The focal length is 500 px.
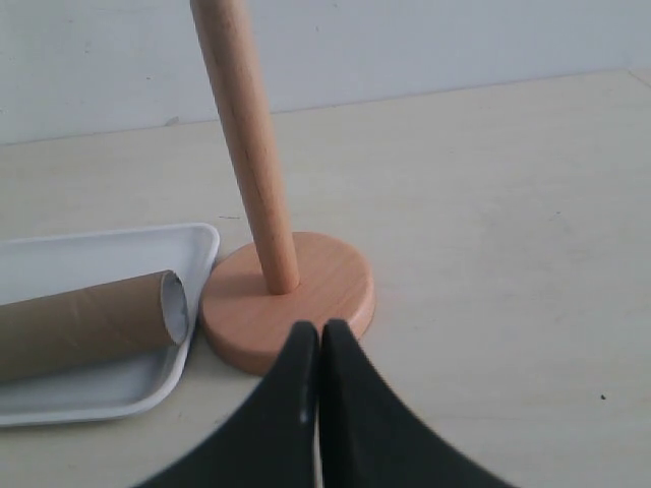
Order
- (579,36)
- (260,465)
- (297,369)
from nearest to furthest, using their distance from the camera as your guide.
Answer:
(260,465) → (297,369) → (579,36)

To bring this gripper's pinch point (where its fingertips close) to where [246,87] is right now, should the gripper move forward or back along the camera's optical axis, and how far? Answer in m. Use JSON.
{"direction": "forward", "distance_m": 0.133}

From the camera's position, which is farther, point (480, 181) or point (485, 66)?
point (485, 66)

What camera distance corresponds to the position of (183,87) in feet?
2.141

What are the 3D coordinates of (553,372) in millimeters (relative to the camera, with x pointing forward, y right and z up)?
(304, 138, -90)

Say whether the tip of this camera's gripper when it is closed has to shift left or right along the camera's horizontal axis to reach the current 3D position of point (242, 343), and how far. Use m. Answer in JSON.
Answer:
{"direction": "left", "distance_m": 0.052}

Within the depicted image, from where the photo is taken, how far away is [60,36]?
24.01 inches

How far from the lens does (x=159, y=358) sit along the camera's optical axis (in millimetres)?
348

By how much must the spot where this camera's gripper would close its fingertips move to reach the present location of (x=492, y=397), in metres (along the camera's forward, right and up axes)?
(0.176, 0.099, -0.070)

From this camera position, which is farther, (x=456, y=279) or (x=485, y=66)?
(x=485, y=66)

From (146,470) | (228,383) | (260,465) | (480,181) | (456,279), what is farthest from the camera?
(480,181)

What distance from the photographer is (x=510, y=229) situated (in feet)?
1.370

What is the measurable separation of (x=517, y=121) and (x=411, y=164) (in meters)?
0.145

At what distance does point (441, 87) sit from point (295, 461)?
0.649 meters

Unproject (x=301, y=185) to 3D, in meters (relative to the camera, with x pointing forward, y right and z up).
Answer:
(0.517, -0.023, 0.039)

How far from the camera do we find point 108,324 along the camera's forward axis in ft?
1.037

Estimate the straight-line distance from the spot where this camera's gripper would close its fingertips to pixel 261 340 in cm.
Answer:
21.2

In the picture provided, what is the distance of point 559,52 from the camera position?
2.079ft

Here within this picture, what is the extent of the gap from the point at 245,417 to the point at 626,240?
39.8cm

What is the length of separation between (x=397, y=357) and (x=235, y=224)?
21.5cm

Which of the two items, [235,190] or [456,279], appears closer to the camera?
[456,279]

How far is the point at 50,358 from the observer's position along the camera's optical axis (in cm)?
32.4

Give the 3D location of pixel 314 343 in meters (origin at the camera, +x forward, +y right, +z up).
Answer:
(0.104, -0.002, -0.025)

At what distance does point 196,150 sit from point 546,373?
18.08 inches

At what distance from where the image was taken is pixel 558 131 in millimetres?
539

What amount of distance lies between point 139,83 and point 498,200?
1.532ft

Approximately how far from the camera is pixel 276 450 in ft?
0.218
